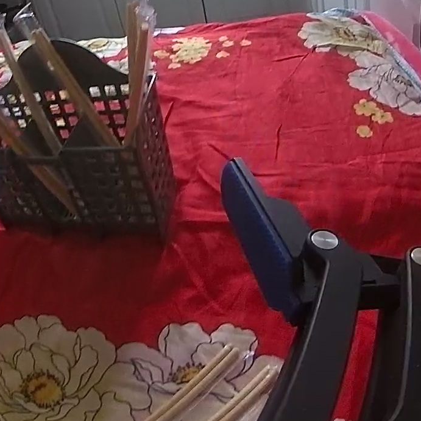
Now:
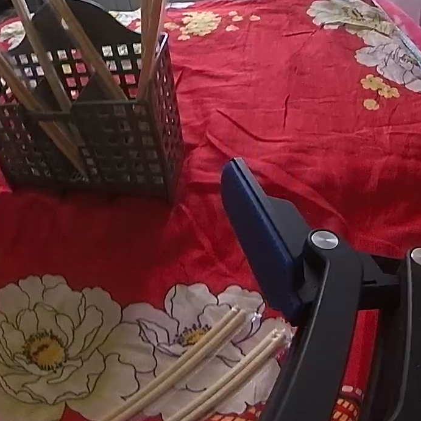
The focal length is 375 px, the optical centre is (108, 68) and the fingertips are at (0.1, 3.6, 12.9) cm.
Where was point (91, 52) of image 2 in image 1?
[79, 93]
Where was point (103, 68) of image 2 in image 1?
[91, 110]
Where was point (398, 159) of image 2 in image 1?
[392, 190]
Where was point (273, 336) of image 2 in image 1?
[266, 373]
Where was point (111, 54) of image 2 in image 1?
[99, 95]
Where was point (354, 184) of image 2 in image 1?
[346, 218]
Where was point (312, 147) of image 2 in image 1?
[305, 180]
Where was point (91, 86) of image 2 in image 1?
[80, 129]
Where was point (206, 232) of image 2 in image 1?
[198, 271]
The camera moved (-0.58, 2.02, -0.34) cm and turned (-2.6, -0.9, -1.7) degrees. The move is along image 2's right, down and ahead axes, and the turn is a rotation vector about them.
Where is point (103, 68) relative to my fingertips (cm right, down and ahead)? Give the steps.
In image 1: (91, 110)
Lens distortion: small
Without the rotation = (91, 110) rotated by (2.6, 0.9, 1.7) degrees = (96, 92)
Shift in y = 92 - 68 = 24 px
Pixels from centre = 92 - 68 = 24 px
Depth = (focal length · move down - pixels from centre · move ahead) / shift = (375 · 2.02 - 24 · (-0.34)) / 24 = (757.5 - (-8.16)) / 24 = 765.66 / 24 = 31.9 cm
Right of the camera = (x - centre x) · depth / focal length = (103 - 108) · 31.9 / 375 = -0.4 cm
Down from the camera = (y - centre y) · depth / focal length = (68 - 68) · 31.9 / 375 = 0.0 cm
From the fingertips = (right, down, depth) - fingertips = (-0.4, 0.0, 31.9) - (0.1, 3.6, 12.9) = (-0.5, -3.6, 19.0) cm
Would the fingertips close on that exact spot? no
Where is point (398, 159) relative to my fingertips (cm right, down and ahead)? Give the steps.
In image 1: (392, 190)
Lens distortion: too large to triangulate
Depth ≈ 22.8 cm
Right of the camera ≈ 23.4 cm
Down from the camera ≈ 7.4 cm
From the fingertips = (right, down, depth) - fingertips = (23.4, 7.4, 22.8) - (0.1, 3.6, 12.9) = (23.3, 3.8, 9.9) cm
Would the fingertips close on that exact spot? no
